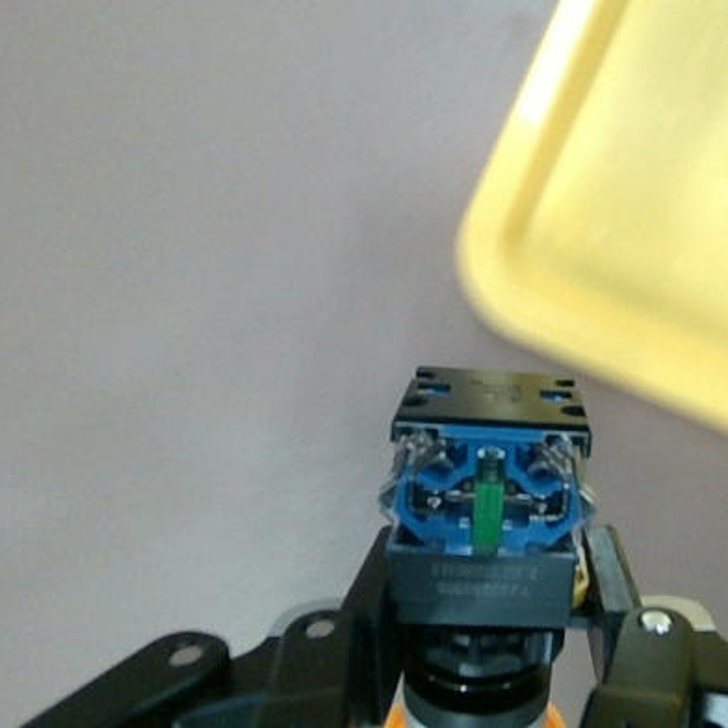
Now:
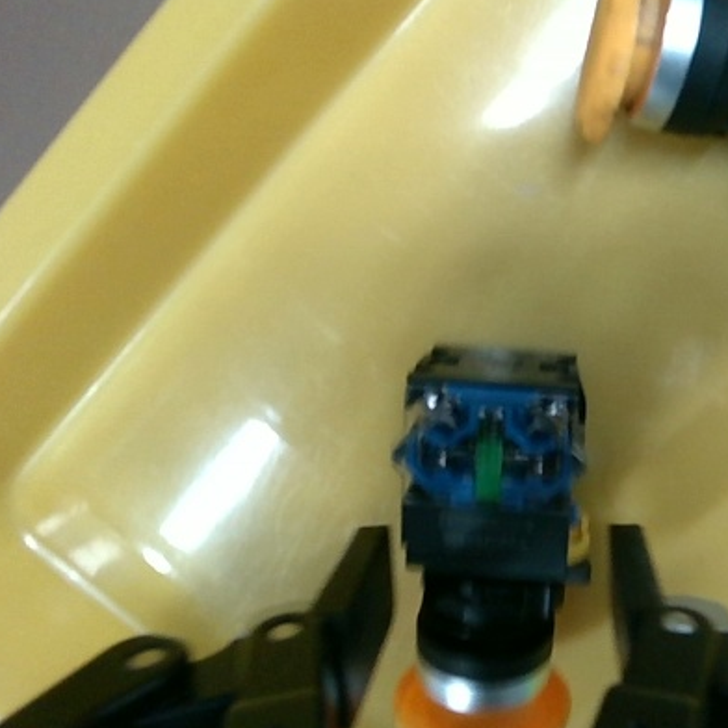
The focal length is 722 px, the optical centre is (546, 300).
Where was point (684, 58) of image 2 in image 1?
out of view
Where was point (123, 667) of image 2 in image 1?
on the gripper
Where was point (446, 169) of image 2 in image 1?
out of view
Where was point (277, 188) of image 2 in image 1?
[634, 9]
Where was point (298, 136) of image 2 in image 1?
out of view
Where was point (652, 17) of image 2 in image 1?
out of view
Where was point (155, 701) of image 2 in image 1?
on the gripper
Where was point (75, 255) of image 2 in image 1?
[577, 56]
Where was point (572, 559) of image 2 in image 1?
moved
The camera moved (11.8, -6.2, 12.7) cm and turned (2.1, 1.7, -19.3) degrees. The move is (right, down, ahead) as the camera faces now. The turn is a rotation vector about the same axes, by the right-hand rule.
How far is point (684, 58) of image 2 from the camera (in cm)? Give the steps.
In image 1: out of view, so can't triangulate
Estimated depth ~ 11.9 cm
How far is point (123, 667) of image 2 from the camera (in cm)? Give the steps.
In image 1: it moves with the camera, so can't triangulate
Estimated depth ~ 10.3 cm
